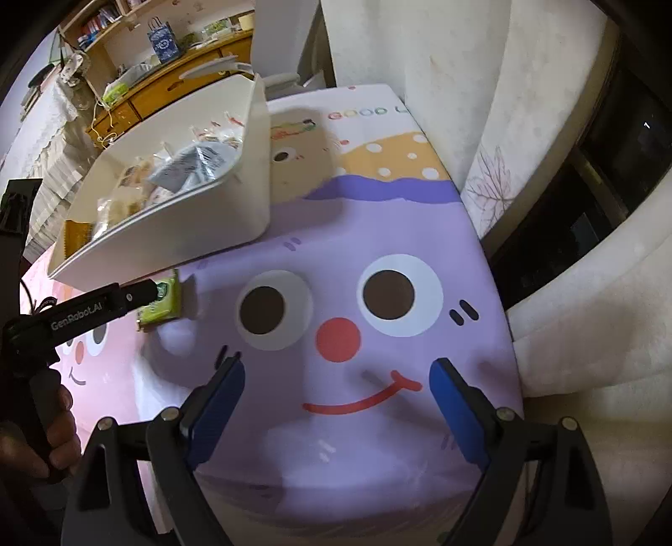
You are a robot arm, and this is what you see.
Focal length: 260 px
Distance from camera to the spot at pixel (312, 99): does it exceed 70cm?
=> No.
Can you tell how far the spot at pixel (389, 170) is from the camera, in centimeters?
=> 23.9cm.
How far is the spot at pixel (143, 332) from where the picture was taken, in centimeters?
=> 20.5cm.
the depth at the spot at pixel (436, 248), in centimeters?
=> 20.0cm.
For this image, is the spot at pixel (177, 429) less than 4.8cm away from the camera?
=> No.
